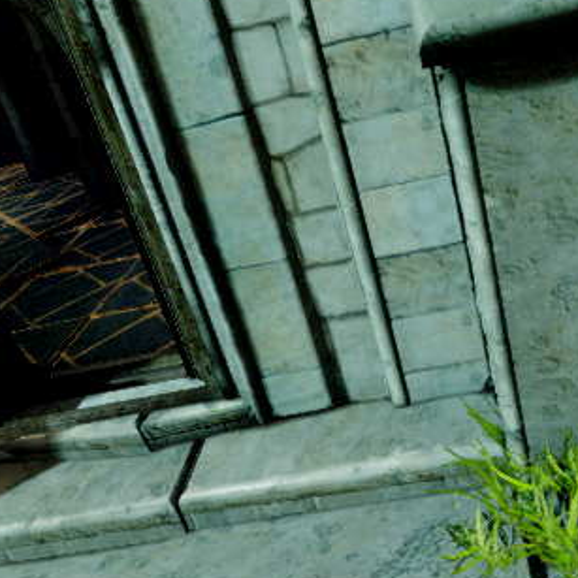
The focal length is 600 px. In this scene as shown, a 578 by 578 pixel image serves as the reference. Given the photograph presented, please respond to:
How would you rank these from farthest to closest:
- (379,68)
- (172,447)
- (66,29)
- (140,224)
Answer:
(172,447) → (140,224) → (66,29) → (379,68)

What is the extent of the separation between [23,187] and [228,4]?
8.36 meters

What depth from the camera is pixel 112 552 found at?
3343 mm

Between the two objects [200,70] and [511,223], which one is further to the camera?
[200,70]

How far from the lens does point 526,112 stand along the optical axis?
1.78m

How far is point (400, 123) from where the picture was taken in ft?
8.22

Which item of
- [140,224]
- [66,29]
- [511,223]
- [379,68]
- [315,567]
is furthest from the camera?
[140,224]

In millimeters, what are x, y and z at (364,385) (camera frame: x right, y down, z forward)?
(416, 485, 3310)

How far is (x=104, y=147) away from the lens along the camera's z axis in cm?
295

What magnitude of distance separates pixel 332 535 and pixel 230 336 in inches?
39.9

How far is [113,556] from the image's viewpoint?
3.32 metres

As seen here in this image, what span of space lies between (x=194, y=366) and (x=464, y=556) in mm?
1713

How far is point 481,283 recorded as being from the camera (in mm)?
2091

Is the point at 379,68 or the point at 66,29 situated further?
the point at 66,29

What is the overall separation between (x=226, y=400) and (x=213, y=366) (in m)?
0.22

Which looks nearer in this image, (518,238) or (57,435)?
(518,238)

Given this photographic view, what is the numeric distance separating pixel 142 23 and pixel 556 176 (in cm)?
179

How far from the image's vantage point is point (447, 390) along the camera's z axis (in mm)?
3186

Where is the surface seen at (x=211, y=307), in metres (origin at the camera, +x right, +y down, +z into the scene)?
(-0.37, 0.07, 3.14)

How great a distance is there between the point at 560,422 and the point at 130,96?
7.44 feet

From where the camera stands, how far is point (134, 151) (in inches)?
110

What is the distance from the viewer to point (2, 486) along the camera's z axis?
3.73m

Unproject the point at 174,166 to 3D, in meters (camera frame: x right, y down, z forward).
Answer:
(-0.50, -0.56, 2.72)
